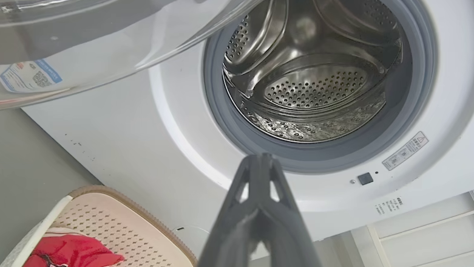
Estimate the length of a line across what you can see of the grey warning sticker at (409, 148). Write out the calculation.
Physical size ≈ 8.2 cm
Opposite edges: (386, 167), (425, 136)
Apparent size = √((425 - 386)² + (167 - 136)²) = 50 px
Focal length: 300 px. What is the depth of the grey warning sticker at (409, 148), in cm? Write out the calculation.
Distance from the camera = focal length · physical size / apparent size = 300 · 8.2 / 50 = 49.2 cm
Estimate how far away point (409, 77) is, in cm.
44.6
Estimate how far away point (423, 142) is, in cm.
49.3
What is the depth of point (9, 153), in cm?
50.1
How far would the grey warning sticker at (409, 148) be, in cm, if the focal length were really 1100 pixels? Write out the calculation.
Distance from the camera = focal length · physical size / apparent size = 1100 · 8.2 / 50 = 180.4 cm
